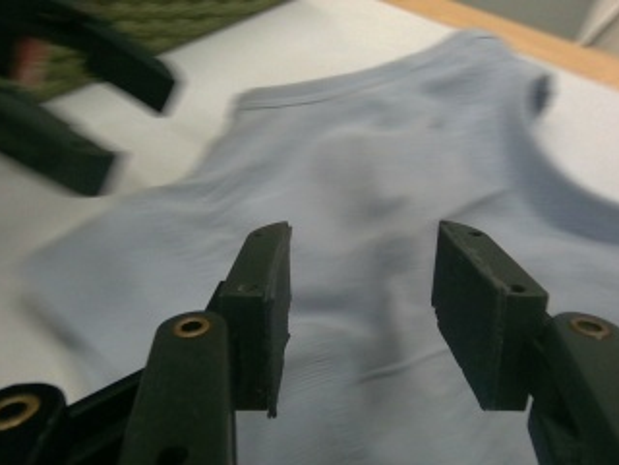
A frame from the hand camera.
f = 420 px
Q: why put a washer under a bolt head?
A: It spreads the clamping load and protects the surface underneath.
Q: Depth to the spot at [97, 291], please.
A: 19.8 centimeters
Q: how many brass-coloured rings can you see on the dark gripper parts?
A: Three
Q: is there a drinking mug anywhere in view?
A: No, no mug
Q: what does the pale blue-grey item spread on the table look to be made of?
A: Thin, soft fabric
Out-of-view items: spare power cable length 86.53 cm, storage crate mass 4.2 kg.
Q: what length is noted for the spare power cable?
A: The spare power cable is listed as 86.53 cm long.
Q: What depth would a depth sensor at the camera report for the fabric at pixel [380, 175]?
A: 23.3 centimeters
